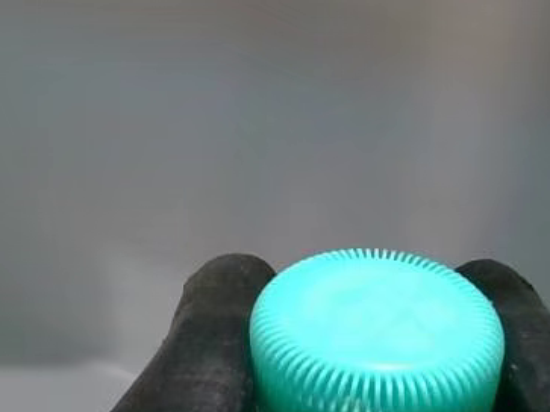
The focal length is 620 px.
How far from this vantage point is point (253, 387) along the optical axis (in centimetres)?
6.6

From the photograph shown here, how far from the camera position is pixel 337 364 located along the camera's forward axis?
62 mm

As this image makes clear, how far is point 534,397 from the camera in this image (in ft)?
0.20

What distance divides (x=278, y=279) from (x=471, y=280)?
0.093 feet

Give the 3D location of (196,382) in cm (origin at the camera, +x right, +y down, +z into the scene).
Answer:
(-0.8, 1.8, 6.1)

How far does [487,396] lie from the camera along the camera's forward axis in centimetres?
6.3

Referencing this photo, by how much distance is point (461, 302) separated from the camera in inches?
2.77

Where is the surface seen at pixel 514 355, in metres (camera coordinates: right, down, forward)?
(0.027, 0.017, 0.066)

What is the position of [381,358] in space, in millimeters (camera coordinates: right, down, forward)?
(11, 16, 62)

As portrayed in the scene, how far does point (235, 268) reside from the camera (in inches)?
3.23

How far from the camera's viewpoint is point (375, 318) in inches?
2.66

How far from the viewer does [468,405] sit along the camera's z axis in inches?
2.42

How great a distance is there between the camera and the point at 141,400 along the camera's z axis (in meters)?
0.06
